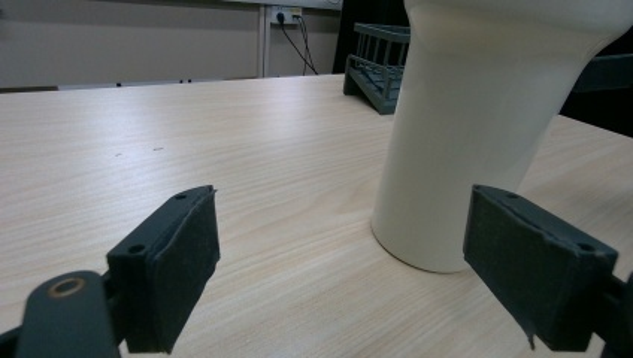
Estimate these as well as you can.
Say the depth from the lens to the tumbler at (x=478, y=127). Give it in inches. 6.0
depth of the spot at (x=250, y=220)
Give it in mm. 223
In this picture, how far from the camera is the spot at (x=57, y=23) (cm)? 122.0
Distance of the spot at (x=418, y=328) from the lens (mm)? 164
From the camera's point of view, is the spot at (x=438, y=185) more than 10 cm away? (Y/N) Y.
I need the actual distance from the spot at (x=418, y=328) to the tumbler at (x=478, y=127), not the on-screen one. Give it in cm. 10.4
